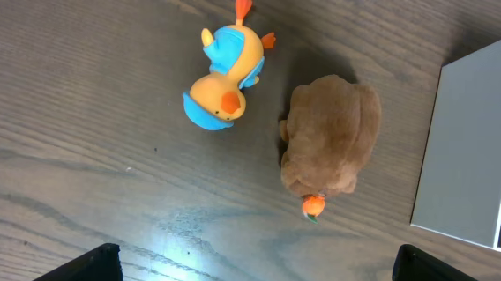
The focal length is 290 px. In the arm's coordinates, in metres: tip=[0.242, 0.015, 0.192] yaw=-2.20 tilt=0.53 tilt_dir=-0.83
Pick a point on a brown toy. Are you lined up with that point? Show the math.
Brown toy: at (328, 129)
Going straight down, the gripper lands at: (229, 203)
Gap right in the image ≈ 0.074 m
Gap up in the image ≈ 0.066 m
Image right, in the arm's axes = (cos(yaw), sin(yaw)) = (cos(-2.20), sin(-2.20)) = (-0.589, -0.808)
Image up, in the arm's axes = (-sin(yaw), cos(yaw)) = (0.808, -0.589)
Move = gap right × image right + gap up × image up = 0.074 × (-0.589, -0.808) + 0.066 × (0.808, -0.589) = (0.010, -0.099) m
Target = tip + move = (0.242, 0.015) + (0.010, -0.099) = (0.252, -0.084) m
Length of the move = √(0.010² + (-0.099)²) = 0.100 m
Lined up (within 0.02 m)? 0.100 ≥ 0.02, so no
